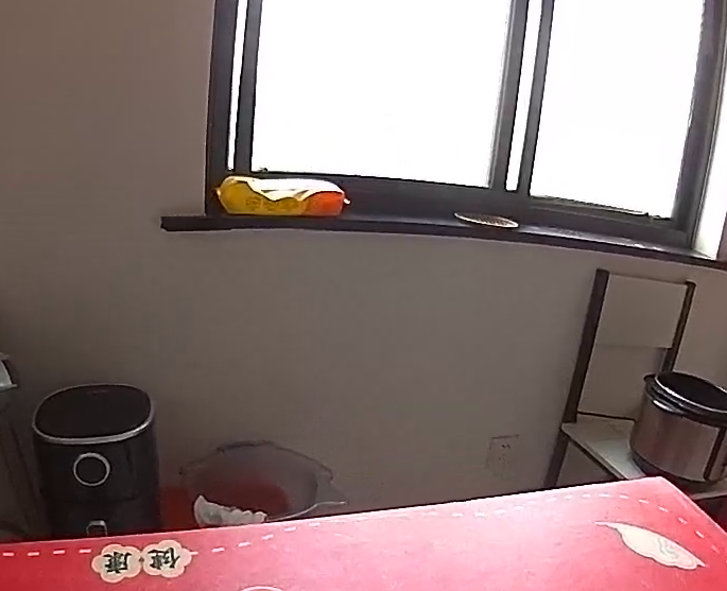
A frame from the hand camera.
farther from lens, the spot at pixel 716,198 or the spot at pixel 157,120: The spot at pixel 716,198
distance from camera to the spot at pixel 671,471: 1.4 meters
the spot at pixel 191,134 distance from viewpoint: 1.2 meters
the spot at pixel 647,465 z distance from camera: 1.5 meters
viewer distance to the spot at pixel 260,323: 1.3 meters
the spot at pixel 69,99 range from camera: 1.1 meters
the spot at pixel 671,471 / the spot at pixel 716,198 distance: 0.9 meters
